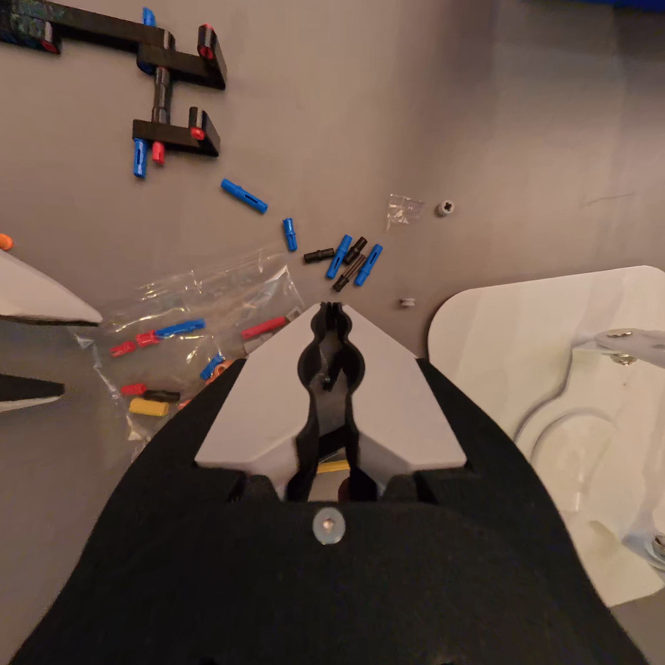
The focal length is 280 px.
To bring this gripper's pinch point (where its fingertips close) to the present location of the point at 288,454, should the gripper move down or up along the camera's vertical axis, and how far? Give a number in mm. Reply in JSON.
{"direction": "down", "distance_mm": 45}

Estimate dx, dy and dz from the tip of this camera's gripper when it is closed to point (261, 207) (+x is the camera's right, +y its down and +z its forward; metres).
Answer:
(-0.037, -0.049, -0.010)

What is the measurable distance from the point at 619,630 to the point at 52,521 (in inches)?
8.83

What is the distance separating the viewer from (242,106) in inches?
5.55

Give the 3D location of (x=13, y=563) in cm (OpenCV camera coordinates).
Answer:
(-16.7, 12.1, 14.6)

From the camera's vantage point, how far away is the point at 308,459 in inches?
3.00

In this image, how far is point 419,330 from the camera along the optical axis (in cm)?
16.4

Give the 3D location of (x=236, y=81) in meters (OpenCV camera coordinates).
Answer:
(-0.048, -0.125, 0.140)

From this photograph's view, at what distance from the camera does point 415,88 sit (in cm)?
15.0

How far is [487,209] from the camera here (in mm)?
162

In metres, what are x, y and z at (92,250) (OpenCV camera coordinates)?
(-0.119, -0.041, 0.138)

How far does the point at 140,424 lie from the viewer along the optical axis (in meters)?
0.148

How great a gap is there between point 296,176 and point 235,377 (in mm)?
114

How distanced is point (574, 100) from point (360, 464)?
23.2 centimetres

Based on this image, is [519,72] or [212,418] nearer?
[212,418]

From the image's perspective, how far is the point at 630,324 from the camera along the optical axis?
174 mm

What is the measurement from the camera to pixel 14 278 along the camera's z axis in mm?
85

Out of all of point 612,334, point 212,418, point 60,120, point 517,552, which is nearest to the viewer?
point 517,552

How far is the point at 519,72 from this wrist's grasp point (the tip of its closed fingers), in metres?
0.167

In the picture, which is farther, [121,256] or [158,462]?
[121,256]

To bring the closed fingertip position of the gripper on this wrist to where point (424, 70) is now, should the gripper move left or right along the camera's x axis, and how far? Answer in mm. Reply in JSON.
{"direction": "right", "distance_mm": 49}

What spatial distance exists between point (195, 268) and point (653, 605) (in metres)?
0.383

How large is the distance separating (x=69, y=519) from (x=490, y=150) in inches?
12.04

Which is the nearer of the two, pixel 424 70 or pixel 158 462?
pixel 158 462

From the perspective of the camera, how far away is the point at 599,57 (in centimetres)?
16.1

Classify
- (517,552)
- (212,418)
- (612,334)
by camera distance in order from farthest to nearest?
(612,334) → (212,418) → (517,552)

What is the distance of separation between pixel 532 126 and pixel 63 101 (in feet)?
0.797
